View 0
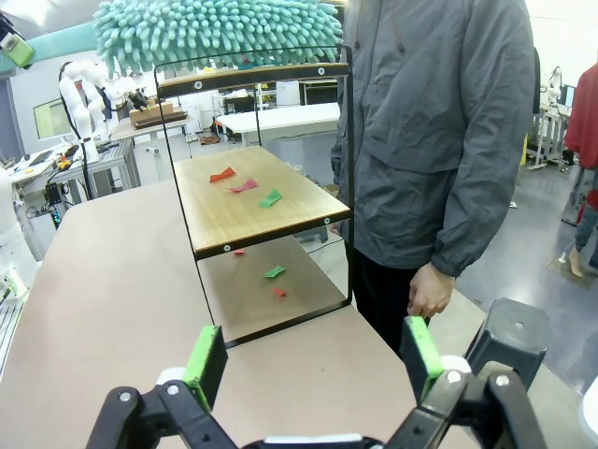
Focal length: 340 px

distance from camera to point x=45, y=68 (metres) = 3.77
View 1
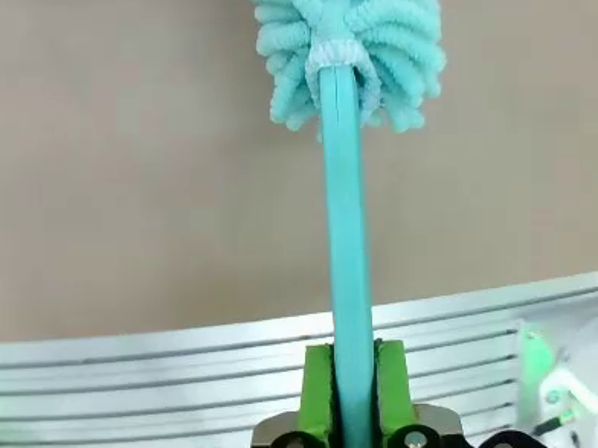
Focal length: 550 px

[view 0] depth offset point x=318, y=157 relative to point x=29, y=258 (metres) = 2.44
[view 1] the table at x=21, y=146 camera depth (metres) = 0.32
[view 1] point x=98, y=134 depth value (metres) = 0.33
